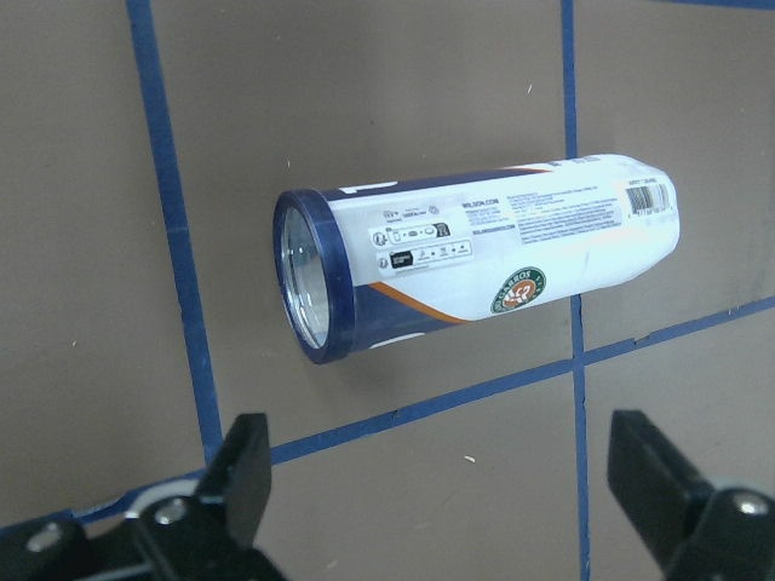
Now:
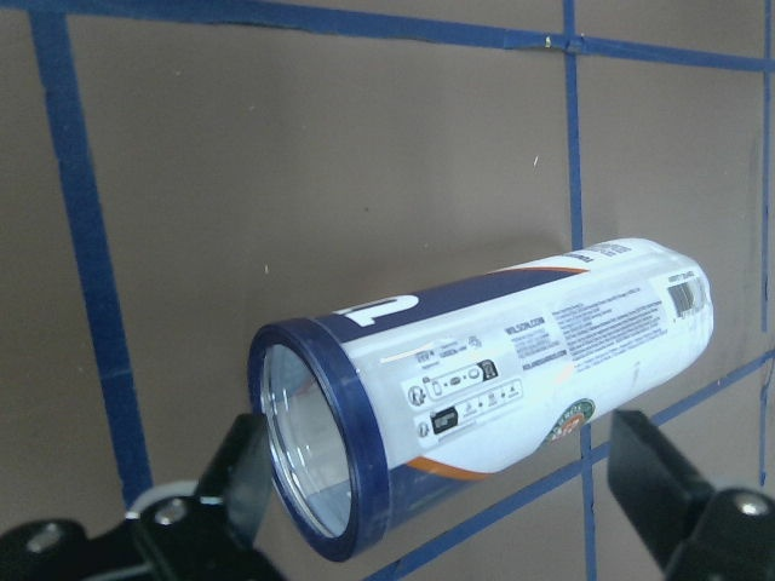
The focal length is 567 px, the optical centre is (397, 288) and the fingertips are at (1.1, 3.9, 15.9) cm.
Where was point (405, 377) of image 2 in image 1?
[372, 225]
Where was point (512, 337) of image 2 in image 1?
[467, 209]
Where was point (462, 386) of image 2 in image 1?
[418, 238]
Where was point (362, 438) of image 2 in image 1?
[333, 260]
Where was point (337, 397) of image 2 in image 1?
[317, 231]
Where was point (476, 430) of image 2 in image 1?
[428, 272]
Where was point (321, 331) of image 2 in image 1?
[315, 193]
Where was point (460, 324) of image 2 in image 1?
[424, 197]
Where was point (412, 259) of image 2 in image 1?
[412, 167]
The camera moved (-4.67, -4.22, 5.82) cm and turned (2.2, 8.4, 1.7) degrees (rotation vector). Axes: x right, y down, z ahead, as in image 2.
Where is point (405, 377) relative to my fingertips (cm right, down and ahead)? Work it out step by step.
Match in image 1: (372, 225)
Lens distortion: small
Without the rotation = (372, 225) rotated by (-2.2, -8.4, -1.7) degrees = (286, 248)
Shift in y = 248 − 377 = -129 px
Pixels from centre = 248 − 288 = -40 px
Depth = (focal length × move down − pixels from centre × move ahead) / shift = (567 × (-4.22) − (-40) × 5.82) / (-129) = (-2392.74 − (-232.8)) / (-129) = -2159.94 / (-129) = 16.7 cm
Right of the camera = (x − centre x) × depth / focal length = (405 − 397) × 16.7 / 567 = 0.2 cm
Down from the camera = (y − centre y) × depth / focal length = (377 − 288) × 16.7 / 567 = 2.6 cm
Offset = (right, down, depth) − fingertips = (0.2, 2.6, 16.7) − (1.1, 3.9, 15.9) = (-0.9, -1.3, 0.8) cm
Between the fingers? maybe
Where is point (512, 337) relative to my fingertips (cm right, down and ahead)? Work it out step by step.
Match in image 1: (467, 209)
Lens distortion: small
Without the rotation = (467, 209) rotated by (-2.2, -8.4, -1.7) degrees = (381, 231)
Shift in x = 381 − 512 = -131 px
Pixels from centre = 381 − 397 = -16 px
Depth = (focal length × move right − pixels from centre × move ahead) / shift = (567 × (-4.67) − (-16) × 5.82) / (-131) = (-2647.89 − (-93.12)) / (-131) = -2554.77 / (-131) = 19.5 cm
Right of the camera = (x − centre x) × depth / focal length = (512 − 397) × 19.5 / 567 = 4.0 cm
Down from the camera = (y − centre y) × depth / focal length = (337 − 288) × 19.5 / 567 = 1.7 cm
Offset = (right, down, depth) − fingertips = (4.0, 1.7, 19.5) − (1.1, 3.9, 15.9) = (2.9, -2.2, 3.6) cm
Between the fingers? no
